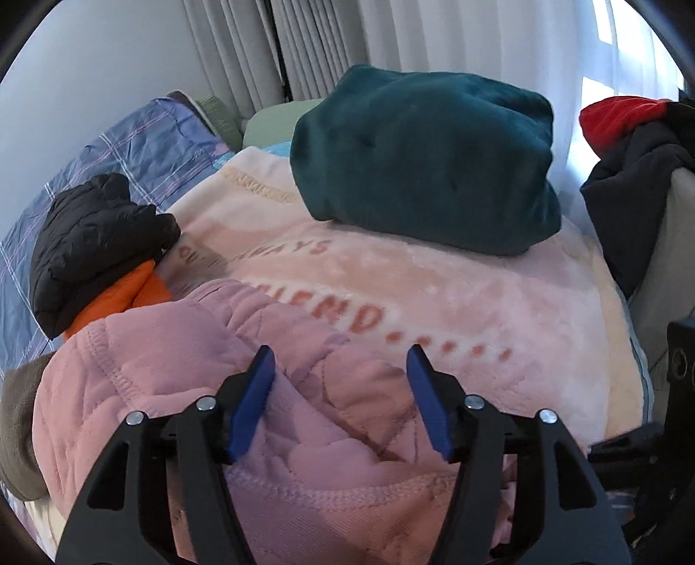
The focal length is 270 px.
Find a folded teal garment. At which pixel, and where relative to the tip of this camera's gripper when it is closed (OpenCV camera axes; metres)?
(426,157), offset (0.067, -0.137, 0.067)

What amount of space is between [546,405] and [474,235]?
0.523 ft

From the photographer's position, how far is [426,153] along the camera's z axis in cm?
19.7

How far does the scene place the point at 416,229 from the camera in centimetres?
25.1

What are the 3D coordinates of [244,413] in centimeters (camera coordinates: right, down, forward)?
(-3.3, 4.2, 7.4)

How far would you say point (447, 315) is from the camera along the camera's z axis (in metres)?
0.201

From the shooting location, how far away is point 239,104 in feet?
3.361

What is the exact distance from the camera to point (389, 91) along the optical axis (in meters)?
0.214

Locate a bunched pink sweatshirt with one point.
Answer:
(177,355)

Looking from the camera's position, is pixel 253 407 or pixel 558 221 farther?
pixel 558 221

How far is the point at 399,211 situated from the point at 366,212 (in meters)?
0.037

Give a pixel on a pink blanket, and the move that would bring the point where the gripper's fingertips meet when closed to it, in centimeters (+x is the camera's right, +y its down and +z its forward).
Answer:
(500, 313), offset (12.7, -0.8, 6.2)

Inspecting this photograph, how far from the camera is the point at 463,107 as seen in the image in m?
0.176

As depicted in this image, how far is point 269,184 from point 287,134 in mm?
329

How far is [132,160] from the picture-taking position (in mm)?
658

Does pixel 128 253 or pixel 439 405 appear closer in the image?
pixel 439 405

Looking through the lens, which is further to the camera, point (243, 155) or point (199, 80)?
point (199, 80)

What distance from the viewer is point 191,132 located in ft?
2.569

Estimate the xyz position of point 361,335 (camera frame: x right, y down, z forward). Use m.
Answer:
(0.012, 0.042, 0.204)

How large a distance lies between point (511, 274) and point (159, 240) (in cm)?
41.9
